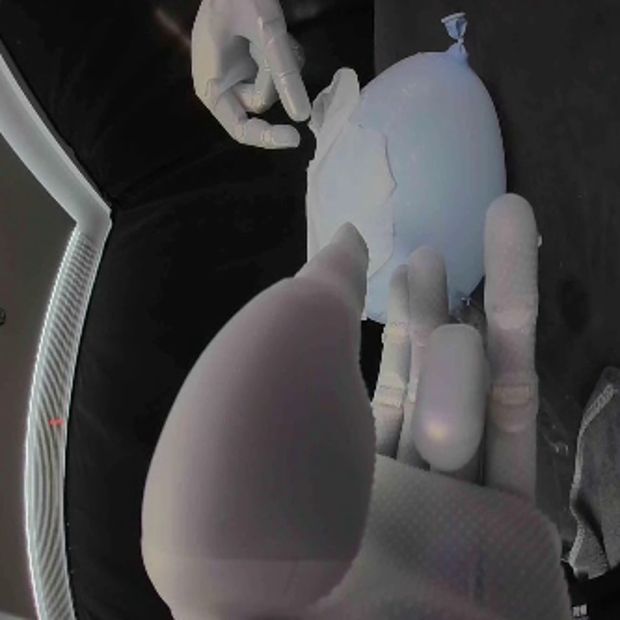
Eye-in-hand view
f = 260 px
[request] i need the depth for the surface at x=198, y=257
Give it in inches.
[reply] Roughly 39.3 in
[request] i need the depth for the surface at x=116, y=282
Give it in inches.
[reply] Roughly 44.6 in
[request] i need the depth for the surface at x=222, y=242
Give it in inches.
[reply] Roughly 38.7 in
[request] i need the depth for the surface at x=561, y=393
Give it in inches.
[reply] Roughly 5.2 in
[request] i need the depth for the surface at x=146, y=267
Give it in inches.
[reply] Roughly 42.7 in
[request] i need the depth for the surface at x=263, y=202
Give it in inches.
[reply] Roughly 39.1 in
